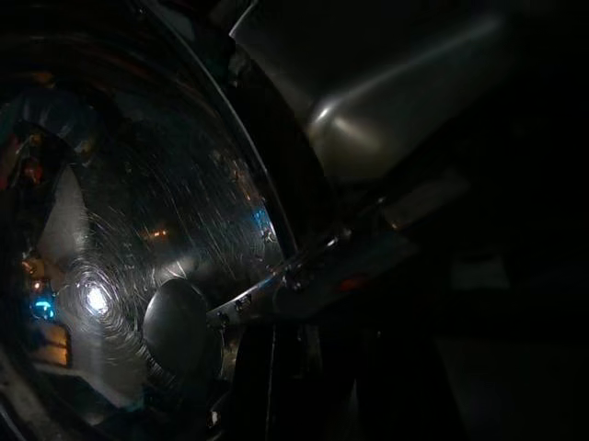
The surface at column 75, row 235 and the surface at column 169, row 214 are 0.055 meters apart.
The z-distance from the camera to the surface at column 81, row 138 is 0.147 meters.
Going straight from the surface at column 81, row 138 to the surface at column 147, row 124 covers 0.037 meters.
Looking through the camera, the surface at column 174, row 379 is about 0.141 meters away.
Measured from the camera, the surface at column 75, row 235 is 0.159 meters away.
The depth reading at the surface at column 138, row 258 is 0.147 meters.
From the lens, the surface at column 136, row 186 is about 0.141 meters away.
